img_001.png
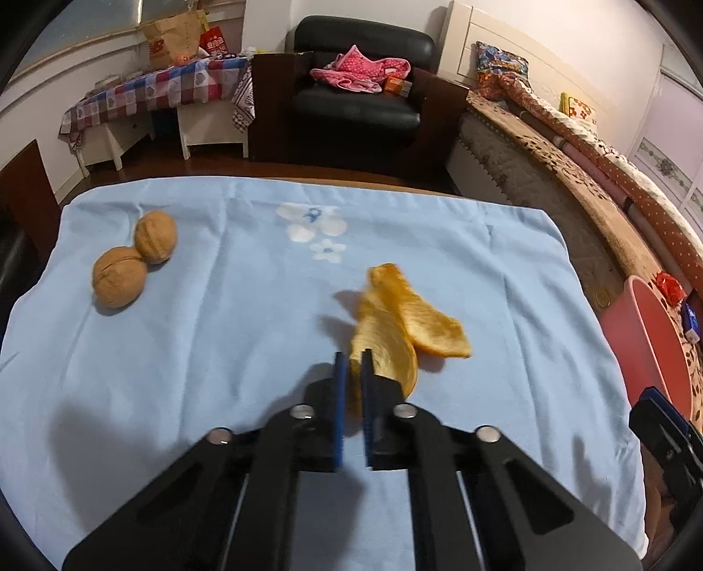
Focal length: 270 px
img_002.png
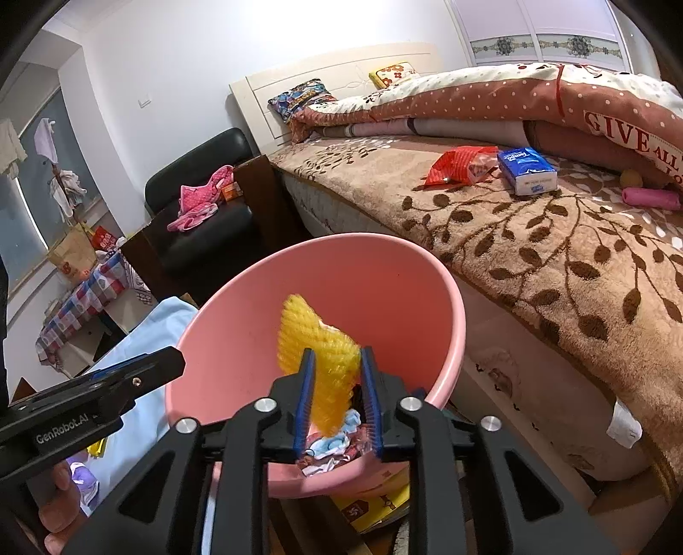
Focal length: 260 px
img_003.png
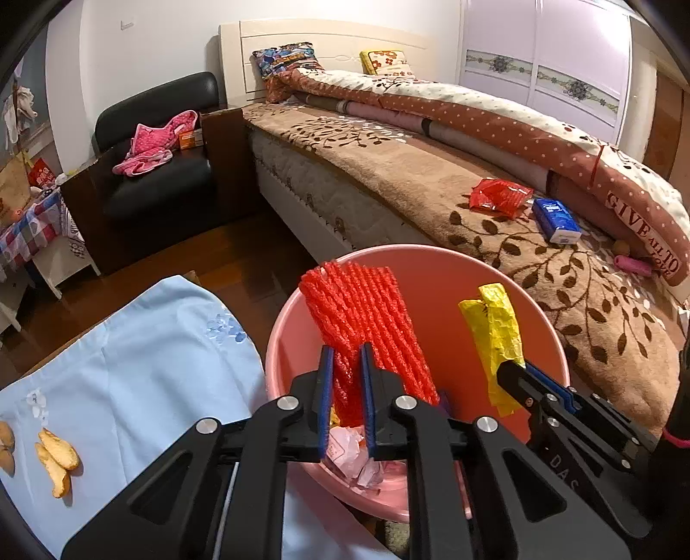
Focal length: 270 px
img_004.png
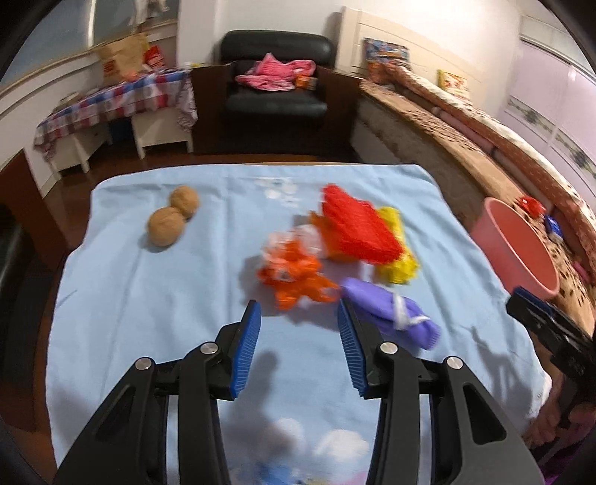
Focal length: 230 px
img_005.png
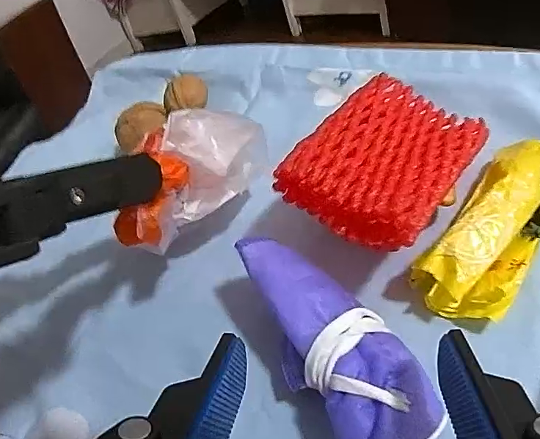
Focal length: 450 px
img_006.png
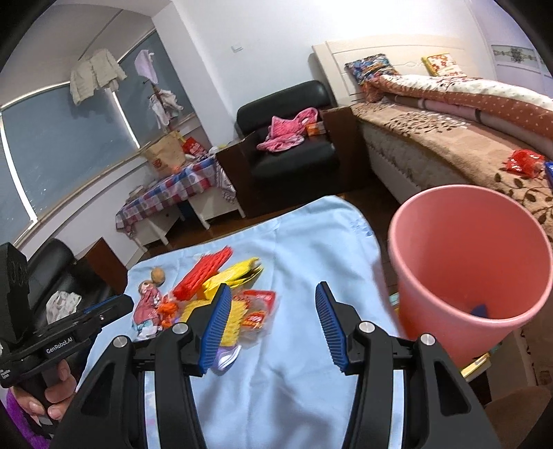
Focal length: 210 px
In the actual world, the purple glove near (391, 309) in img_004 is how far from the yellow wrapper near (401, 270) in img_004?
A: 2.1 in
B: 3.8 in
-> A
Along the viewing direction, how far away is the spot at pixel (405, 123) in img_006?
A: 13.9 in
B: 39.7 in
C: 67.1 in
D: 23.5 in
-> D
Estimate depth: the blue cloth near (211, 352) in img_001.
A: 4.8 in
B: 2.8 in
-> A
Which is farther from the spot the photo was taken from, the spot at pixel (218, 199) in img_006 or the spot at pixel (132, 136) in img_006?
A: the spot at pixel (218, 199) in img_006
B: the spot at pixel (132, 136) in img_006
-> B
